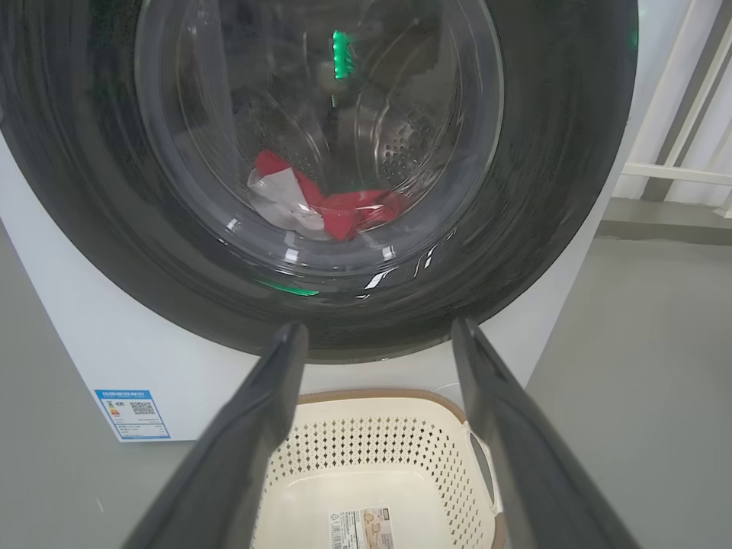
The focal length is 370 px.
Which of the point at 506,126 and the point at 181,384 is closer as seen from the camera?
the point at 506,126

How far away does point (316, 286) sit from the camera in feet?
1.319

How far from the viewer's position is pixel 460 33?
30.9 cm

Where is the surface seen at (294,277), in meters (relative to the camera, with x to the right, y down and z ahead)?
(-0.075, 0.004, 0.401)

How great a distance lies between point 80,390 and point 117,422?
0.132 metres

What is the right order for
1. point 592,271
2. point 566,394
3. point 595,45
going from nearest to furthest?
point 595,45, point 566,394, point 592,271

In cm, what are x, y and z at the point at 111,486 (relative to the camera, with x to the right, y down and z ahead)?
(-31.7, 26.4, 46.1)

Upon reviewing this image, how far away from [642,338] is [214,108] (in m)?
1.033

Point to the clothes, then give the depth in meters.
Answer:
[345,213], 0.418 meters

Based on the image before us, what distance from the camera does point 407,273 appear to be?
40.2 centimetres

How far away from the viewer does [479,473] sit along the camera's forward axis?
425 millimetres

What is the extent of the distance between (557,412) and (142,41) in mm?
764

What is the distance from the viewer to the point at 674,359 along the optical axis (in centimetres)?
82.4

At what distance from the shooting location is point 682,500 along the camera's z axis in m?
0.528

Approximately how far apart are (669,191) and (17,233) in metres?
1.725

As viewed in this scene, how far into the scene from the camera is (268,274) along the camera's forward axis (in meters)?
0.395

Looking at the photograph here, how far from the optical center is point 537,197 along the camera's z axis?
1.126 ft

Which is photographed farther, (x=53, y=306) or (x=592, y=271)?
(x=592, y=271)
